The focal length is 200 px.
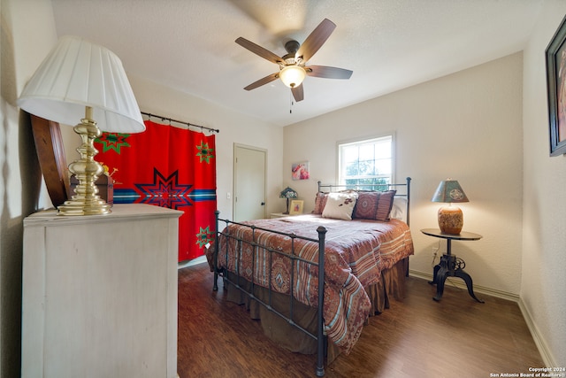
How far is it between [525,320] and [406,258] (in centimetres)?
107

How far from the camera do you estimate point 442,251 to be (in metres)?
2.61

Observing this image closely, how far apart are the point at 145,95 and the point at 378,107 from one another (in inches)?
136

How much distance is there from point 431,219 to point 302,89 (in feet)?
7.86

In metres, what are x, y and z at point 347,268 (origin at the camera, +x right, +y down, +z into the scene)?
(0.44, 0.54, 1.35)

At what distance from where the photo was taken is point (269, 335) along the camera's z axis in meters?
1.63

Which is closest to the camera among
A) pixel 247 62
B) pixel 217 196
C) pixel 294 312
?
pixel 294 312

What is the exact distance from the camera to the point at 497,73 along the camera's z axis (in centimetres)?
227

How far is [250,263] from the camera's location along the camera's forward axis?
74.5 inches

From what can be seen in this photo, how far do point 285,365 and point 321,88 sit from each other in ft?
10.3

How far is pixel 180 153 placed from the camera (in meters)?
2.96

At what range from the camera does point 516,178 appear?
217 cm

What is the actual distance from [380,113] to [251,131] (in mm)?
2368

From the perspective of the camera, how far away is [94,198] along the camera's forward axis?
84cm

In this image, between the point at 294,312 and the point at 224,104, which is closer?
the point at 294,312

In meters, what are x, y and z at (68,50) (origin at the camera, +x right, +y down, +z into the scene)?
(-0.78, -0.50, 0.72)

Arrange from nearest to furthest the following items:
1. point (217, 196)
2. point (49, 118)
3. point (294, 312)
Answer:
point (49, 118) < point (294, 312) < point (217, 196)

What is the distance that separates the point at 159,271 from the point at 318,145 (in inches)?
141

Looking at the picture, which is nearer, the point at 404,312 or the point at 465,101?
the point at 404,312

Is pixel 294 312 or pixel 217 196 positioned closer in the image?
pixel 294 312

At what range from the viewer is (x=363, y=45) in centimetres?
205

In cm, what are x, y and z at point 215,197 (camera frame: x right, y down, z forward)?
(-114, 15, 335)

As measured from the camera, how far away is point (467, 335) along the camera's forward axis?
64.3 inches
